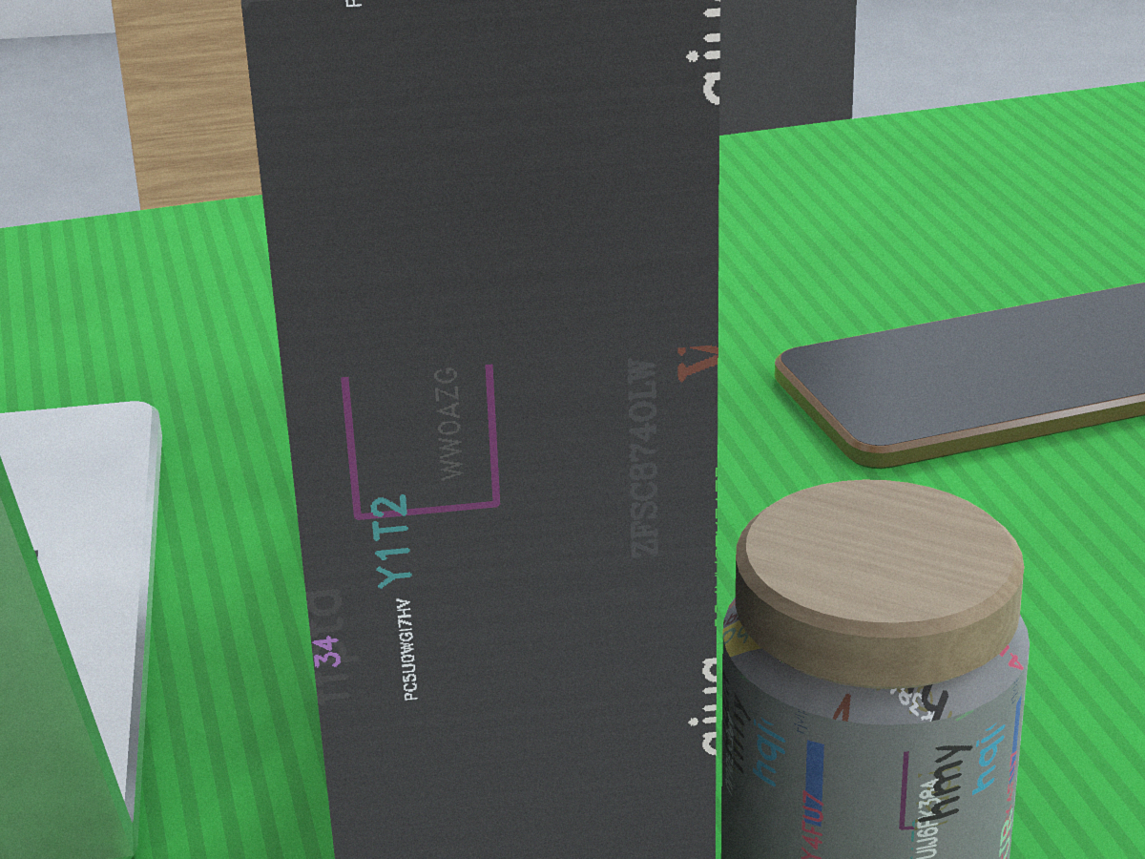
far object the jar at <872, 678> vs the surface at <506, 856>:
The jar at <872, 678>.
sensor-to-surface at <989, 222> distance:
31.9 inches.
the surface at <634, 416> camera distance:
10.6 inches.
